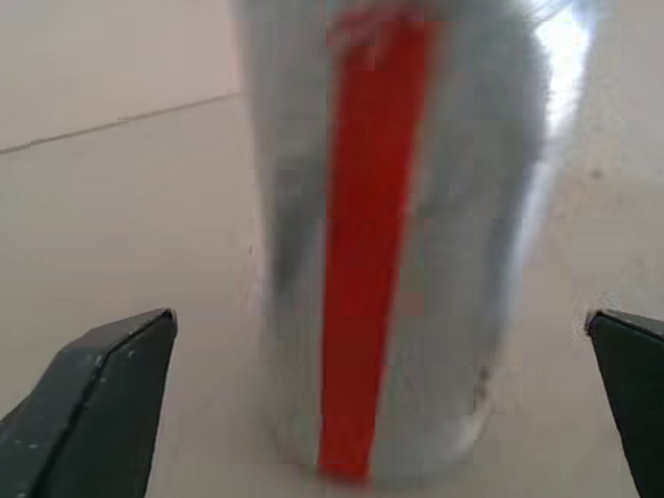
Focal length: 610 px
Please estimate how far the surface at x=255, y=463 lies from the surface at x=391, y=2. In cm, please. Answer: ~8.2 cm
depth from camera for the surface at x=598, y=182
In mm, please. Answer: ~195 mm
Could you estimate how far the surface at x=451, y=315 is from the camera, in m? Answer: ~0.094 m
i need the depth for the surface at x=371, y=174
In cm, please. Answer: ~7.6 cm
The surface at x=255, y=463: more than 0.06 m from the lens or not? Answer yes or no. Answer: yes
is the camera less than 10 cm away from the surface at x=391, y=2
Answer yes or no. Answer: yes
